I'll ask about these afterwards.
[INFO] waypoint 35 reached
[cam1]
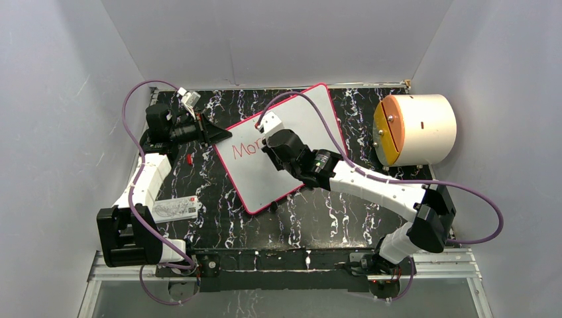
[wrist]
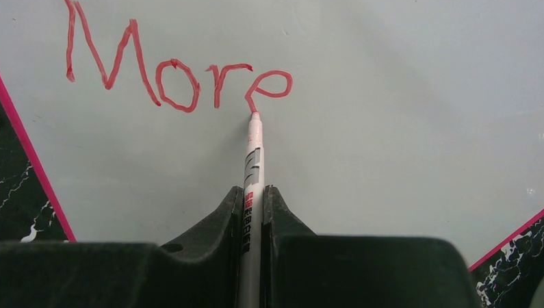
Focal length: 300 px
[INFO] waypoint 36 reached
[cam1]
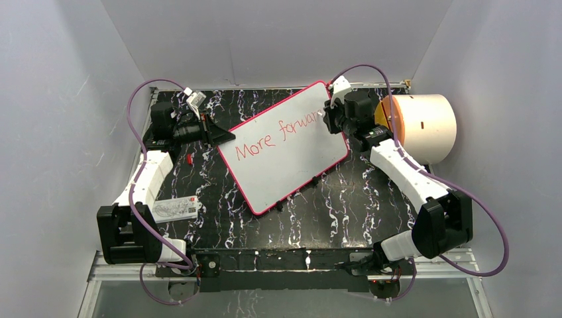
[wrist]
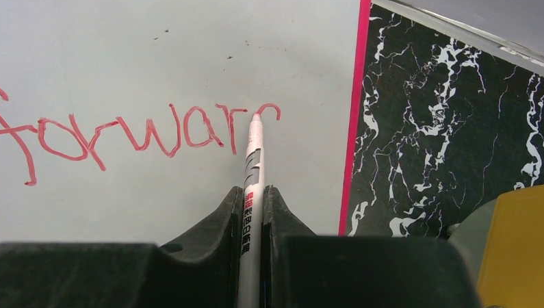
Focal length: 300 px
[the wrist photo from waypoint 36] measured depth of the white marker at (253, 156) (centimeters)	15.6
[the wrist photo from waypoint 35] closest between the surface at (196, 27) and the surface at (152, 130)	surface at (196, 27)
